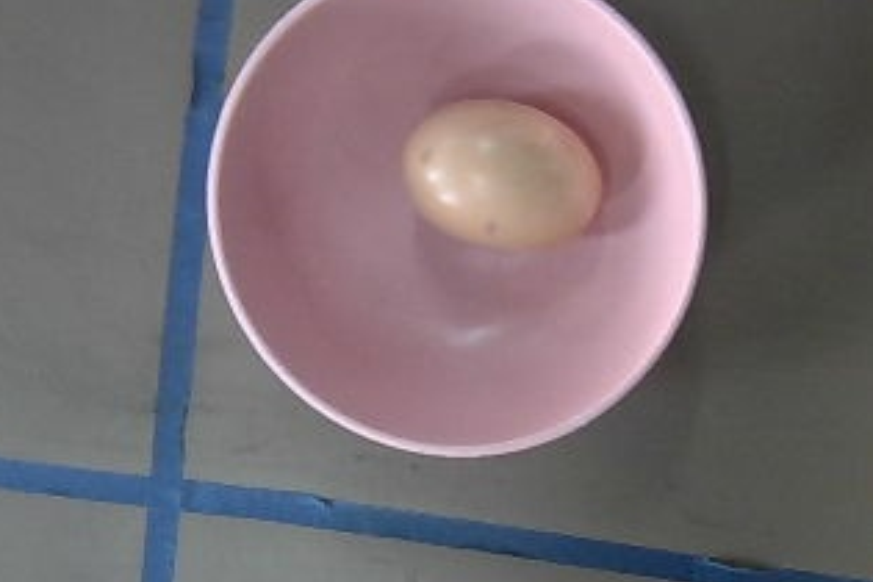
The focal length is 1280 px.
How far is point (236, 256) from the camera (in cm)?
35.1
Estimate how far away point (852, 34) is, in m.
0.399
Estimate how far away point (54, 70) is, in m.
0.391
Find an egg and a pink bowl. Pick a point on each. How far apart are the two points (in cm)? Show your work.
Egg: pixel (497, 173), depth ~ 36.1 cm
Pink bowl: pixel (450, 347), depth ~ 39.5 cm
Difference in the image plane ~ 4.9 cm
Depth difference = 39.5 - 36.1 = 3.4 cm
Straight-line distance = sqrt(difference in the image plane**2 + depth difference**2) = sqrt(4.9**2 + 3.4**2) = 6.0 cm
